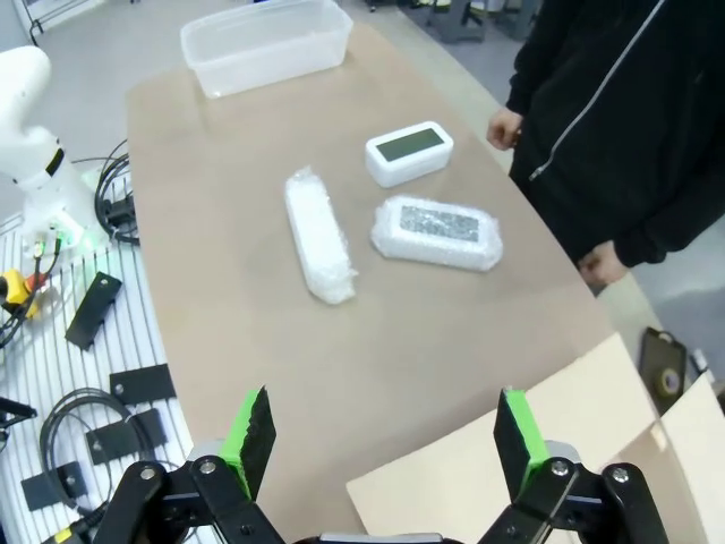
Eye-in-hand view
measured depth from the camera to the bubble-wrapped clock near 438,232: 54 cm
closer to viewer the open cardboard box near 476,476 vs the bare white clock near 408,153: the open cardboard box
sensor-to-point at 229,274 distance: 55 cm
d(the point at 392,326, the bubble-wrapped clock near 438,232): 14 cm
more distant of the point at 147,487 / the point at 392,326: the point at 392,326
